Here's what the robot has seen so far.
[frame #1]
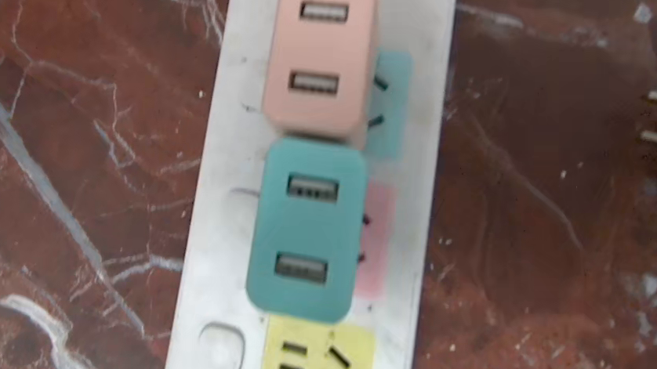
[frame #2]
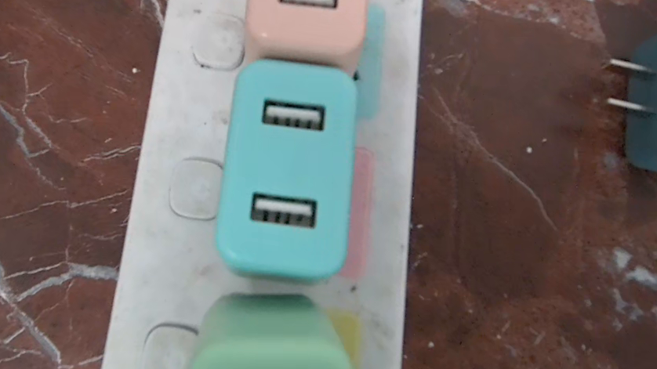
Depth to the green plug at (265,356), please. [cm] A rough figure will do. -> 8 cm
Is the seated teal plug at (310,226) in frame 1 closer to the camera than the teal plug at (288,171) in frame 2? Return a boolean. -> False
